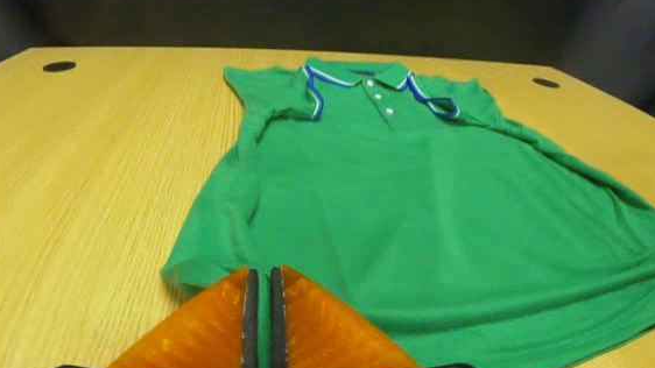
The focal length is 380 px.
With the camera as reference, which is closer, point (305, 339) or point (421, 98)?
point (305, 339)

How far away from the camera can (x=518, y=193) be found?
287 mm

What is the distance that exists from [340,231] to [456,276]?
0.079 meters

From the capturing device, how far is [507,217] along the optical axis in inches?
10.26

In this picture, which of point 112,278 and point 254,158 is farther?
point 254,158

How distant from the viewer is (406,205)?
0.860ft

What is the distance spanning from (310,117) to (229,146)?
0.314 ft

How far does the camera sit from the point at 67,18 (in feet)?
1.586

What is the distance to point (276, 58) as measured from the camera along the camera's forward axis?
555 millimetres

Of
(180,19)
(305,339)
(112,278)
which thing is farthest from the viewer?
(180,19)

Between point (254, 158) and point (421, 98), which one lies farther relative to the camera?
point (421, 98)

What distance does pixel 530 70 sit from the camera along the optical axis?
2.209 feet

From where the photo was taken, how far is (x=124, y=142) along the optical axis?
0.981 feet

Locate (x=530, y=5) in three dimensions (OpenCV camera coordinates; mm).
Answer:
(460, -402, 632)

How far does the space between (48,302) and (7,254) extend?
2.18 inches

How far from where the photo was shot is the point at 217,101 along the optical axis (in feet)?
1.306

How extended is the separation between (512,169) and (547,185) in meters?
0.039

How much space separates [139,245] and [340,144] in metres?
0.198

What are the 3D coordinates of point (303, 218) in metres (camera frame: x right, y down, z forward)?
(-0.015, 0.025, 0.241)

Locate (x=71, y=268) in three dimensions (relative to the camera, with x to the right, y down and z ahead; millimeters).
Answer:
(-140, 61, 171)

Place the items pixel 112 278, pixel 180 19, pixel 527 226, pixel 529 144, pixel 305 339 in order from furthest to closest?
pixel 180 19 > pixel 529 144 > pixel 527 226 > pixel 112 278 > pixel 305 339

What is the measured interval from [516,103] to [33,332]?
58.8 centimetres

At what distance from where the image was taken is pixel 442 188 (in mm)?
285
